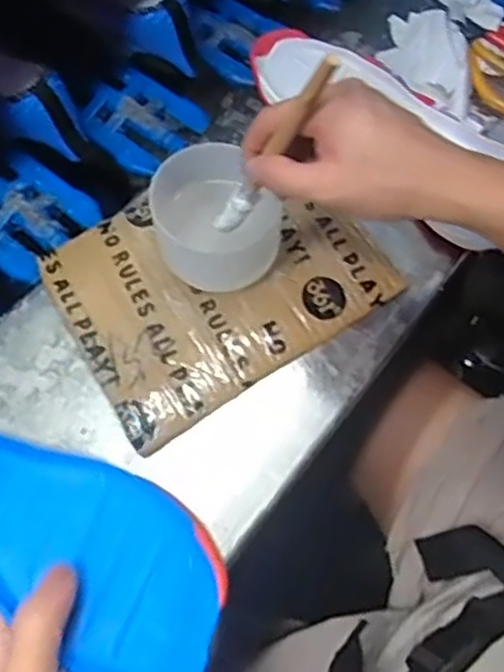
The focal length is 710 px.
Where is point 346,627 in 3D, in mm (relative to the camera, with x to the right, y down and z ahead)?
(78, 233, 645)

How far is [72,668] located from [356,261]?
0.328 meters

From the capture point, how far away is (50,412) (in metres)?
0.515

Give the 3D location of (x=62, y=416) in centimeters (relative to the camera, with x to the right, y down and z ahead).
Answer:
(-13.3, 5.3, 51.3)

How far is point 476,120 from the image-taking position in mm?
621

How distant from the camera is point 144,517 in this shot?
377 mm

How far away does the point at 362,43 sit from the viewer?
662 mm

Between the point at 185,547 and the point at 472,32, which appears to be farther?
the point at 472,32

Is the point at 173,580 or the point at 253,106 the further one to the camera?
the point at 253,106

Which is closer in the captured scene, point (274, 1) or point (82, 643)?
point (82, 643)

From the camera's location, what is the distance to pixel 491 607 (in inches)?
17.47

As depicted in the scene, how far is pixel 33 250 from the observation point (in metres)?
0.605

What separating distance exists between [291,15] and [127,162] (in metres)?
0.258

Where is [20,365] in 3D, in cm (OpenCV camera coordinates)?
(-16.9, 1.8, 52.7)

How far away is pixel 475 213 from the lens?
15.26 inches

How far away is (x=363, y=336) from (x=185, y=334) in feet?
0.434

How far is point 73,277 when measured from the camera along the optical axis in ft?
1.781

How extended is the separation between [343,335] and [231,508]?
145 mm

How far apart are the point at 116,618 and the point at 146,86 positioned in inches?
19.55

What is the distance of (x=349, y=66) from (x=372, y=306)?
0.234m

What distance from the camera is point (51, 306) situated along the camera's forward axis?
54.2 centimetres

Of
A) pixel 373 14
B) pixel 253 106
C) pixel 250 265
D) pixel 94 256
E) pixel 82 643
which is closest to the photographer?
pixel 82 643

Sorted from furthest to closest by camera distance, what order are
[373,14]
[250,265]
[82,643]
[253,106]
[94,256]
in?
[373,14]
[253,106]
[94,256]
[250,265]
[82,643]
